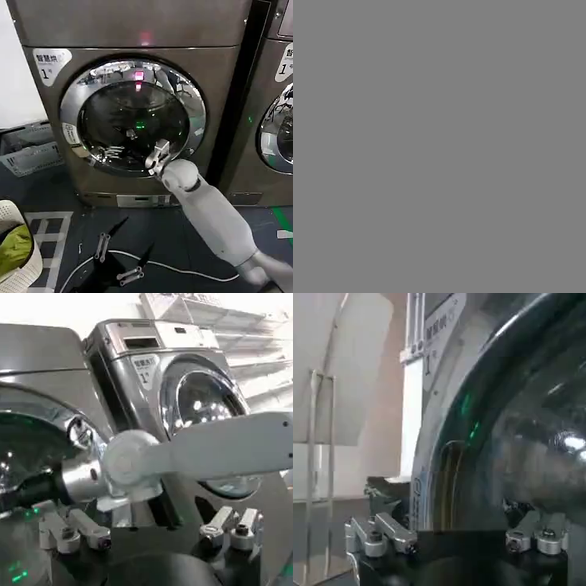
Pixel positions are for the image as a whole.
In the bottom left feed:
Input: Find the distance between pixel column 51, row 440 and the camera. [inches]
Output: ~23.8 inches.
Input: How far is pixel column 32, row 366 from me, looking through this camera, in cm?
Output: ~65.7 centimeters.
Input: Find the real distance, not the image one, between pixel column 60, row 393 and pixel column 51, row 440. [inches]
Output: ~5.8 inches.
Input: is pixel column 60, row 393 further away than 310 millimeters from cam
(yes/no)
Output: Yes.
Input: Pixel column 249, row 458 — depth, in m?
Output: ~0.304 meters.
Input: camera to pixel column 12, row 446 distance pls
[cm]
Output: ~56.4 centimeters.
